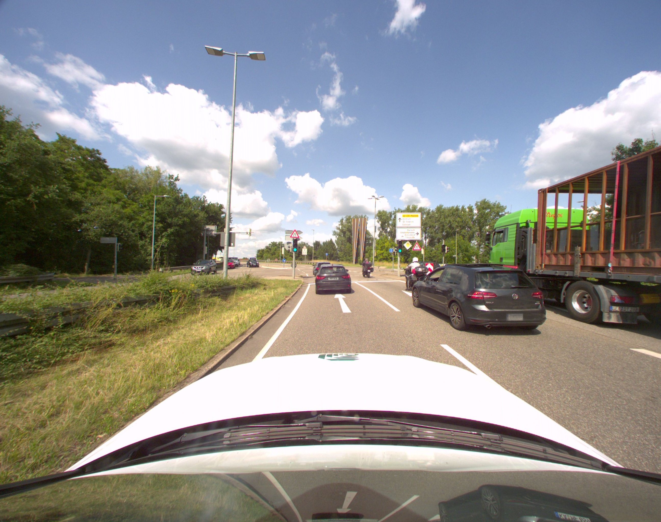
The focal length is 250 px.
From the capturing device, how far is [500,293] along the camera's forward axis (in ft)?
16.2

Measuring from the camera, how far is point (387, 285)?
48.4ft

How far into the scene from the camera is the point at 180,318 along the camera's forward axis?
550cm

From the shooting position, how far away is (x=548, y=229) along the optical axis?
7.58 meters

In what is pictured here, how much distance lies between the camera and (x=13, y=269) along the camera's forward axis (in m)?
12.5

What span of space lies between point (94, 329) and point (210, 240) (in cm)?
5672

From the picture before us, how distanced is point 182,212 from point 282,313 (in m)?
30.1

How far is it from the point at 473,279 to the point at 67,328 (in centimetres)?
692

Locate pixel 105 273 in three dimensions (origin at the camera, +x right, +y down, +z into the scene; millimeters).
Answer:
(-21909, 1333, 23603)

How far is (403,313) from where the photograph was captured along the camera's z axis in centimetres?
710

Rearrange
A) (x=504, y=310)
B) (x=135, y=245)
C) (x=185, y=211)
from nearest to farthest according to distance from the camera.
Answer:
(x=504, y=310)
(x=135, y=245)
(x=185, y=211)

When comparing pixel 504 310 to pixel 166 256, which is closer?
pixel 504 310

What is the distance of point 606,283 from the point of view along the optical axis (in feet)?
19.8

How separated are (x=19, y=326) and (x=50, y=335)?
0.33m

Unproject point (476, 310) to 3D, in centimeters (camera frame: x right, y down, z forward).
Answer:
(285, 101, 500)

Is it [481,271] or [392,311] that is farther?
[392,311]

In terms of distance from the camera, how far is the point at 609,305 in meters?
5.69

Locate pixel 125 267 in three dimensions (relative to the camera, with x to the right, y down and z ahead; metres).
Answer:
(-21.59, 0.77, 25.43)

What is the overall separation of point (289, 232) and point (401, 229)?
10071 millimetres

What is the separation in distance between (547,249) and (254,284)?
11.9 m

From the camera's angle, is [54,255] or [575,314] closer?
[575,314]

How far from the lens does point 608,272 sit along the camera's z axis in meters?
5.77

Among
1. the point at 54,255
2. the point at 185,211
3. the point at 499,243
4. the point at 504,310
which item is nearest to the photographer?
the point at 504,310
